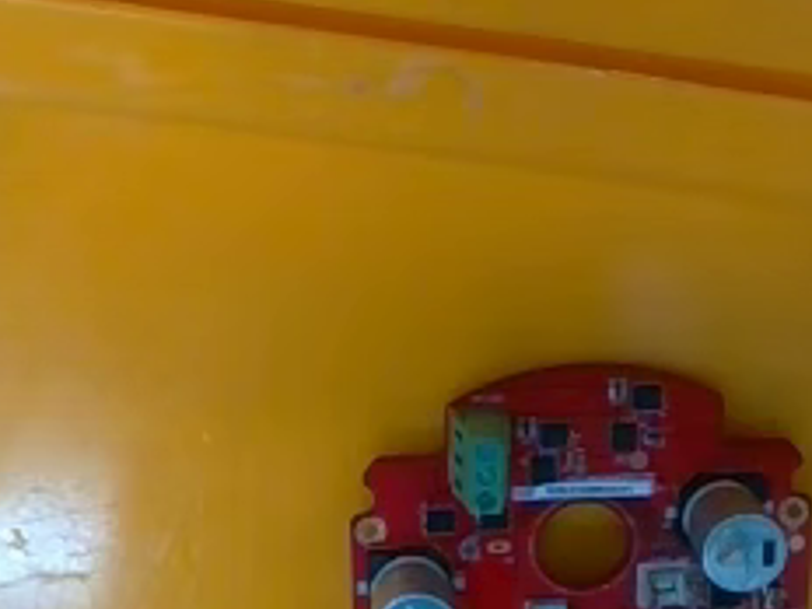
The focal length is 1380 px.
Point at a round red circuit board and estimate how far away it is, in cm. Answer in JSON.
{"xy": [554, 561], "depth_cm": 27.6}
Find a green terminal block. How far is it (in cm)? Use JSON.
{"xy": [477, 453], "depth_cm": 26.1}
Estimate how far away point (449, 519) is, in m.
0.27
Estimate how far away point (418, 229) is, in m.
0.26
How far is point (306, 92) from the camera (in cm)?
17.9
